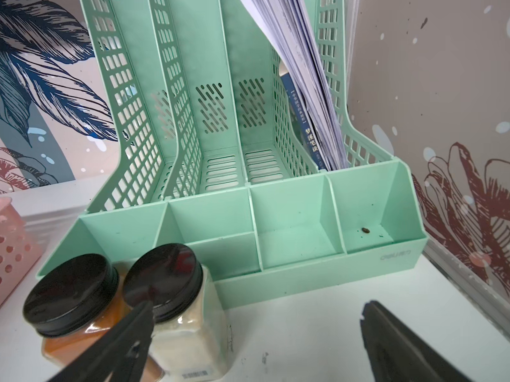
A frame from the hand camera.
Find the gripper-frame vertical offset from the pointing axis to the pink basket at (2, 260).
down: 8.1 cm
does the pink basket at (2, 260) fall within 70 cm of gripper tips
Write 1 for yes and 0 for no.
1
